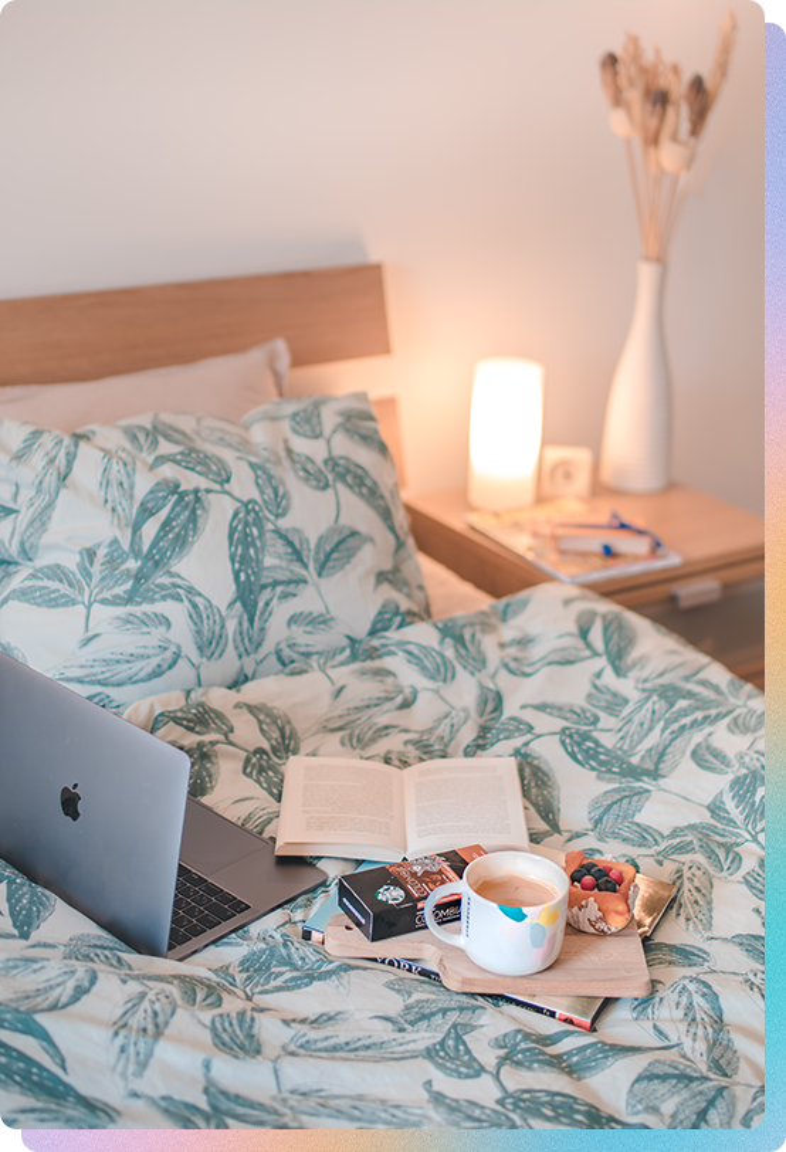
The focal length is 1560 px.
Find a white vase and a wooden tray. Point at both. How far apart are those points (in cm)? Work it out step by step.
White vase: at (640, 396), depth ~ 245.6 cm
Wooden tray: at (561, 978), depth ~ 123.7 cm
Gap across the image ~ 65.3 cm
Depth gap = 245.6 - 123.7 = 121.9 cm
Straight-line distance = sqrt(gap across the image**2 + depth gap**2) = sqrt(65.3**2 + 121.9**2) = 138.3 cm
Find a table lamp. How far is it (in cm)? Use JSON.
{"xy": [505, 433], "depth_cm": 239.4}
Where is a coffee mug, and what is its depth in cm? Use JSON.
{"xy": [507, 912], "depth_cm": 121.9}
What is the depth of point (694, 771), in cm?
154.1
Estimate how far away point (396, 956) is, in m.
1.270
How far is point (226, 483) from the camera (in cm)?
174.6
